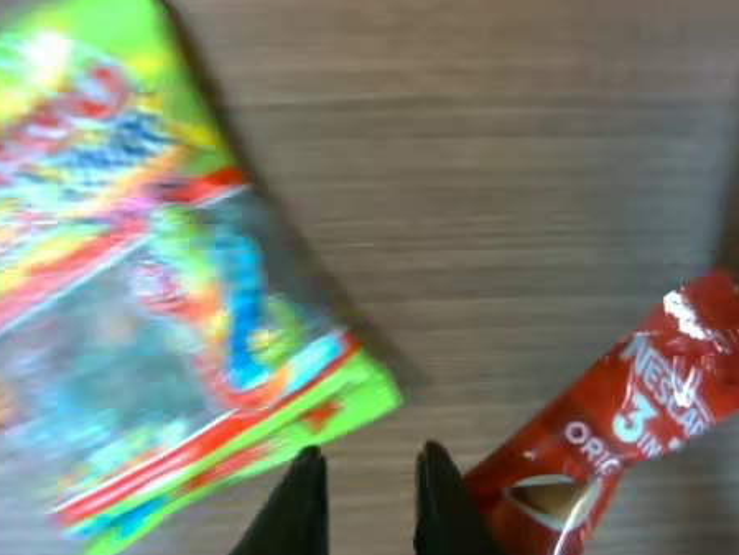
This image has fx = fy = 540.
> Work out how far the spot at [618, 290] is from the spot at [216, 211]. Answer in centimeters. No need to be exact. Digits only.
17
> how far away is the spot at [244, 203] from the camera in this shot
Answer in centimeters. No need to be exact. Digits only.
20
> Compute the depth of the spot at [211, 32] in camera coordinates. Answer in centimeters. No need to be exact. Digits only.
20
> How far into the scene is the spot at [425, 427], counting from the camera, in centimeters? No need to be exact. Digits only.
24
> Give me the depth of the spot at [562, 35]. Answer in centimeters. No need to be exact. Digits only.
21
> Checking: how far is the spot at [382, 43] from my camera right now, in centimeters? No need to be exact. Digits only.
21
> Please report the distance between the lens and the spot at [216, 211]. Answer in centimeters. No need to be exact. Digits only.
19
> Could you work out the distance between the spot at [562, 35] and the spot at [425, 427], in centimeters? No need to be exact. Digits only.
17
